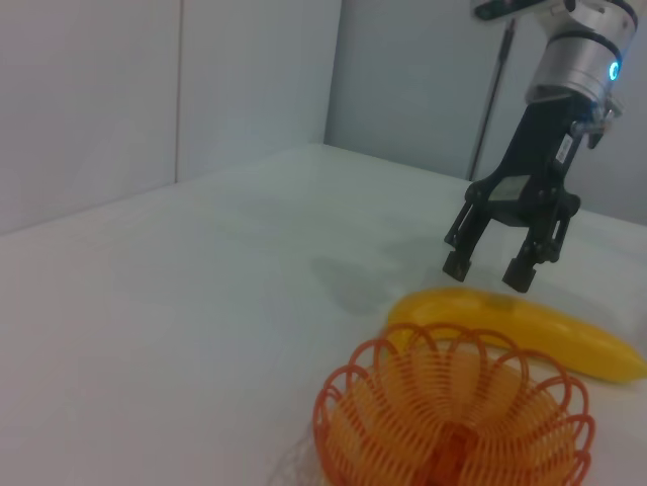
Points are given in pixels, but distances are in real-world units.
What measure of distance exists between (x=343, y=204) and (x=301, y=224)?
90 millimetres

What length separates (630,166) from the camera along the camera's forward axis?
2.599ft

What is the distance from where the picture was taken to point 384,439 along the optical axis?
31.4cm

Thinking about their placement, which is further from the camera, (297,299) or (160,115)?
(160,115)

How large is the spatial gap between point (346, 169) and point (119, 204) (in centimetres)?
33.1

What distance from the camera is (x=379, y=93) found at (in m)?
0.914

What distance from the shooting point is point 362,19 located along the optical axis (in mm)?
894

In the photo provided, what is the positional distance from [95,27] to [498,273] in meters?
0.413

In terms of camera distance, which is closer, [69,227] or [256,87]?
[69,227]

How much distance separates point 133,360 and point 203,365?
4.2 centimetres

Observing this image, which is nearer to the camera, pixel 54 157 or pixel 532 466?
pixel 532 466

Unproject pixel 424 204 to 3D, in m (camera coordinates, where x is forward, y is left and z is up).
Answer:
(0.739, -0.129, 0.050)

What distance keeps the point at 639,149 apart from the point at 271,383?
627 mm

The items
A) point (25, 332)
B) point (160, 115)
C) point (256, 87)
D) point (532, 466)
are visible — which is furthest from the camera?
point (256, 87)

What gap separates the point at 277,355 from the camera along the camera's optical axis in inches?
15.92

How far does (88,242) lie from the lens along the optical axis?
0.525 meters

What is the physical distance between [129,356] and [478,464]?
0.214 metres

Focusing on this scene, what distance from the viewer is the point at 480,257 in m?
0.604

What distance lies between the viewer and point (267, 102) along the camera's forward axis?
0.793 meters

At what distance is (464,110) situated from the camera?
864 mm

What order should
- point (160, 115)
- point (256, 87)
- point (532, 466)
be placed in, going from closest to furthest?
1. point (532, 466)
2. point (160, 115)
3. point (256, 87)

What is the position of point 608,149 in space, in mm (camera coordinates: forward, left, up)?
(798, -374, 124)

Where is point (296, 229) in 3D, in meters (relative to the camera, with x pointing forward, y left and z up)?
(0.615, 0.020, 0.016)
